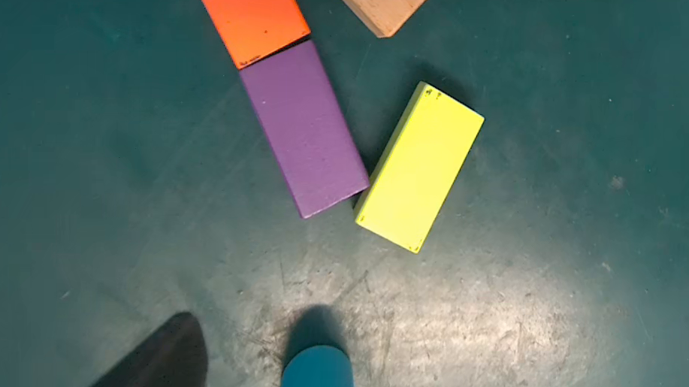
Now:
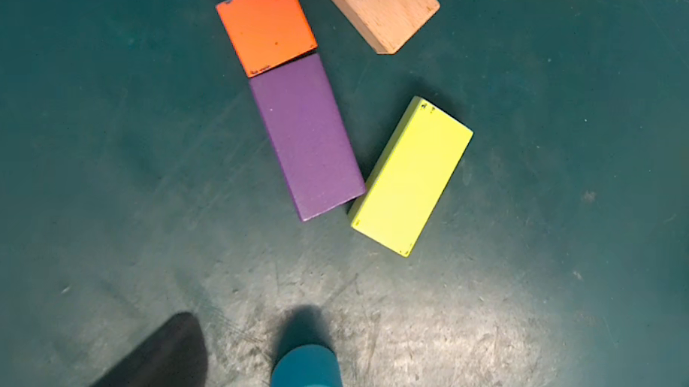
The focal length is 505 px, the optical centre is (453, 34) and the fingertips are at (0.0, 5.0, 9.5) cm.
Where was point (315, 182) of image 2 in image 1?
[315, 177]
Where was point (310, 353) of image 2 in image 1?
[320, 355]
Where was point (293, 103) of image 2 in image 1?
[286, 94]
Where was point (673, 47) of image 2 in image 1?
out of view
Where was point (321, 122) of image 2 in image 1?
[319, 114]
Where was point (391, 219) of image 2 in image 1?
[398, 214]
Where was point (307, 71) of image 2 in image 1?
[300, 59]
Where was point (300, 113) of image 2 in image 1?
[295, 105]
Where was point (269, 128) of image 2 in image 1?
[263, 121]
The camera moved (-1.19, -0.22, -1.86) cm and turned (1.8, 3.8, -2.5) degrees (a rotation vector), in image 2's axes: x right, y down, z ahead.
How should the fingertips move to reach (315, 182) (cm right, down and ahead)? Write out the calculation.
In image 1: (315, 177)
Lens distortion: small
Corrected for the turn = (315, 177) rotated by (-1.8, -3.8, 2.5) degrees = (270, 190)
Parallax in x = 270 - 315 = -45 px
Pixels from centre = 270 - 453 = -183 px
Depth = (focal length × move right - pixels from centre × move ahead) / parallax = (505 × (-1.19) - (-183) × (-1.86)) / (-45) = (-600.95 - 340.38) / (-45) = -941.33 / (-45) = 20.9 cm
Right of the camera ≈ -5.7 cm
Down from the camera ≈ 5.7 cm
Offset = (right, down, depth) - fingertips = (-5.7, 5.7, 20.9) - (0.0, 5.0, 9.5) = (-5.7, 0.7, 11.4) cm
Between the fingers? no
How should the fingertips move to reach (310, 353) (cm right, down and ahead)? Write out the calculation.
In image 1: (320, 355)
Lens distortion: small
Corrected for the turn = (320, 355) rotated by (-1.8, -3.8, 2.5) degrees = (265, 378)
Parallax in x = 265 - 310 = -45 px
Pixels from centre = 265 - 453 = -188 px
Depth = (focal length × move right - pixels from centre × move ahead) / parallax = (505 × (-1.19) - (-188) × (-1.86)) / (-45) = (-600.95 - 349.68) / (-45) = -950.63 / (-45) = 21.1 cm
Right of the camera ≈ -6.0 cm
Down from the camera ≈ 12.4 cm
Offset = (right, down, depth) - fingertips = (-6.0, 12.4, 21.1) - (0.0, 5.0, 9.5) = (-6.0, 7.4, 11.6) cm
Between the fingers? no
